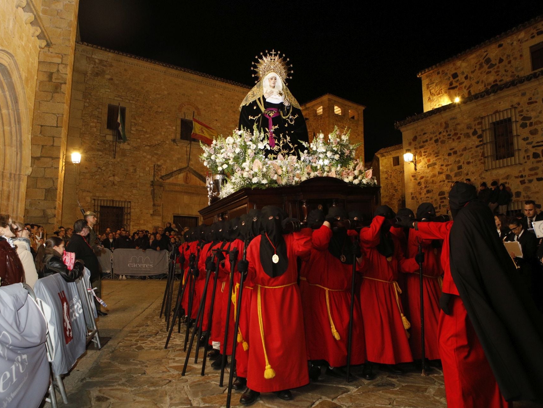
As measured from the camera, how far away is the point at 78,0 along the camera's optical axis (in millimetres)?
10742

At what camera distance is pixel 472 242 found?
2851 mm

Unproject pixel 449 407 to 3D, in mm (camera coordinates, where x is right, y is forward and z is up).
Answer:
(1356, 2863, -1544)

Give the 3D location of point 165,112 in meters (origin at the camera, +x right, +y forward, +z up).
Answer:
(-6.17, 21.69, 5.31)

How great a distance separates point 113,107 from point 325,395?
20.1 metres

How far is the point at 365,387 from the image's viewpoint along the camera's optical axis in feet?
12.5

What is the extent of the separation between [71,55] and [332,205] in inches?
357

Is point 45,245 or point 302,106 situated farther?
point 302,106

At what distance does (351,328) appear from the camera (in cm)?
412

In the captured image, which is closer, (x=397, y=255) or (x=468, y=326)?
(x=468, y=326)

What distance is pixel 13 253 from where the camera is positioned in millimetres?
3822

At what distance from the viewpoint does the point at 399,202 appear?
23.5m

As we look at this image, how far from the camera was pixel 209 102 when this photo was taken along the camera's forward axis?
76.2 ft

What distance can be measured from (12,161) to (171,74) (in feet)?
48.0

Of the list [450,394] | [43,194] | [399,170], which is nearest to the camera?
[450,394]

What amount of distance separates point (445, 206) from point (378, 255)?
1123 cm

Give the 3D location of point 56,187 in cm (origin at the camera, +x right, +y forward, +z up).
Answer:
(-563, 973, 44)

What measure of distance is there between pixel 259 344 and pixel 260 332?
11cm

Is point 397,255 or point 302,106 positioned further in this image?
point 302,106

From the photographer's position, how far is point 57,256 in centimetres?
464

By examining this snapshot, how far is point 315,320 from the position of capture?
14.0 feet

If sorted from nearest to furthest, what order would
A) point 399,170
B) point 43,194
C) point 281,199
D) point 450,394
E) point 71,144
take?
point 450,394, point 281,199, point 43,194, point 71,144, point 399,170

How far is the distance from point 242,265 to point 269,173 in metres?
2.57
